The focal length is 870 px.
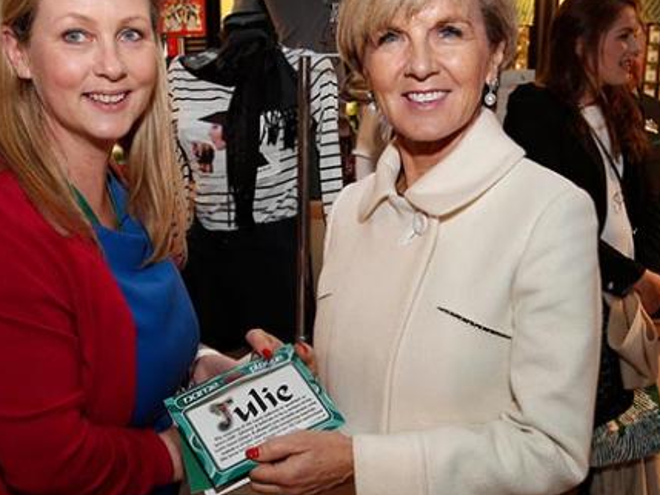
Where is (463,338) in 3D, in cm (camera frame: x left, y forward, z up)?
(-18, 115, -12)

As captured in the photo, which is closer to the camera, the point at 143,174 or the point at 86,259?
the point at 86,259

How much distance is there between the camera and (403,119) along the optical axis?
121cm

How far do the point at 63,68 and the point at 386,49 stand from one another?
1.48 feet

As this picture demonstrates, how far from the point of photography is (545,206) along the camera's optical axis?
44.9 inches

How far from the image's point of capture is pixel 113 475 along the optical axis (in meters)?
1.16

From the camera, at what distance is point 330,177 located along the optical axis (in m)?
2.40

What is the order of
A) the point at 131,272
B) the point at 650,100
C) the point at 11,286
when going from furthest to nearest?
the point at 650,100, the point at 131,272, the point at 11,286

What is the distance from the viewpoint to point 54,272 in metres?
1.15

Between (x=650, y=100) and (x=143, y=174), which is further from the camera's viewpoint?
(x=650, y=100)

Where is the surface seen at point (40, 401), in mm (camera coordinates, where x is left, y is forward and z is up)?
(372, 1108, -201)

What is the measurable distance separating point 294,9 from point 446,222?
140 cm

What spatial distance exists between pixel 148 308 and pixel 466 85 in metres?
0.56

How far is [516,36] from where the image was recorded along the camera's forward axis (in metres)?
1.30

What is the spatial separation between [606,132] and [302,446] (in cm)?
184

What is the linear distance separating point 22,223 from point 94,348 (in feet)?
0.64

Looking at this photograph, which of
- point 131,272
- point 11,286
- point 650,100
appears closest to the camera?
point 11,286

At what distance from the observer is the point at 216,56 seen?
8.18 feet

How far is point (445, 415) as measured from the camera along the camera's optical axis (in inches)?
46.0

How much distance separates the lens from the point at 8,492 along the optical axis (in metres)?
1.21

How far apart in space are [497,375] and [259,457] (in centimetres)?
34

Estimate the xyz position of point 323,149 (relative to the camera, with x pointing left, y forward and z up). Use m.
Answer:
(0.02, 2.38, 0.26)

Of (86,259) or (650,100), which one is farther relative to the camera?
(650,100)
